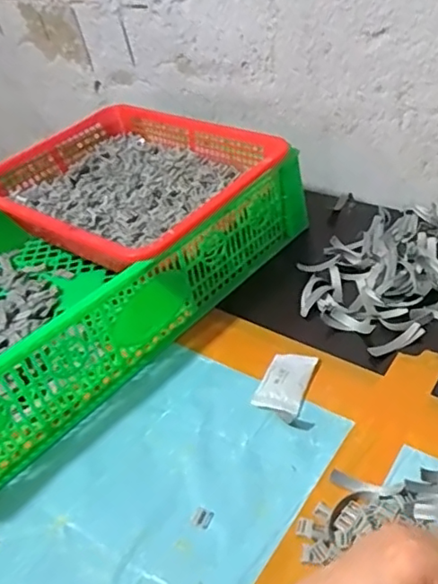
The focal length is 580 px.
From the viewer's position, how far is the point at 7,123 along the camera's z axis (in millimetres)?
1176

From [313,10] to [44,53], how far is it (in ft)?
1.670

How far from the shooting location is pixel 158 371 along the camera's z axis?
0.542m

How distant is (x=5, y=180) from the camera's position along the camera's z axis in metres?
0.705

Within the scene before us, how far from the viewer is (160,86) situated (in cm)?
83.3

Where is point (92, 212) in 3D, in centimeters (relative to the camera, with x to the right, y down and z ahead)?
(-13.7, -9.0, 68.4)

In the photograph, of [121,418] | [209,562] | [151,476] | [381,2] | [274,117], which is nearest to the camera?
[209,562]

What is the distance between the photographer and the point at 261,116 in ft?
2.439

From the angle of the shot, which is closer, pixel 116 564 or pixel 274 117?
pixel 116 564

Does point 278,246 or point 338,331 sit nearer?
point 338,331

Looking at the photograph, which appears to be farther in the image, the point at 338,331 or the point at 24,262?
the point at 24,262

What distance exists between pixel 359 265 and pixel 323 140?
182 mm

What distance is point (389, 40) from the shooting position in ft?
1.887

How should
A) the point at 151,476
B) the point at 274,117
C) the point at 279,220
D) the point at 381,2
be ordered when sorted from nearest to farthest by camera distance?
the point at 151,476 < the point at 381,2 < the point at 279,220 < the point at 274,117

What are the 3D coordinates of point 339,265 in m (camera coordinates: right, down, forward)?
(0.129, -0.027, 0.602)

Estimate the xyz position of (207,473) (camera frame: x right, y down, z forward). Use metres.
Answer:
(-0.006, 0.136, 0.443)

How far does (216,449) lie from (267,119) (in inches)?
17.70

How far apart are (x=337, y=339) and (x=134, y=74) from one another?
0.531m

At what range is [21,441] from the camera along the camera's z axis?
1.606ft

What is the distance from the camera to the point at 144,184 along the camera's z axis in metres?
0.698

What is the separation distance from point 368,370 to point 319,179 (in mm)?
309

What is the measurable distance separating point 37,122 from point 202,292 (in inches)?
26.70

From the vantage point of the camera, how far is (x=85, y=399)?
0.527 m
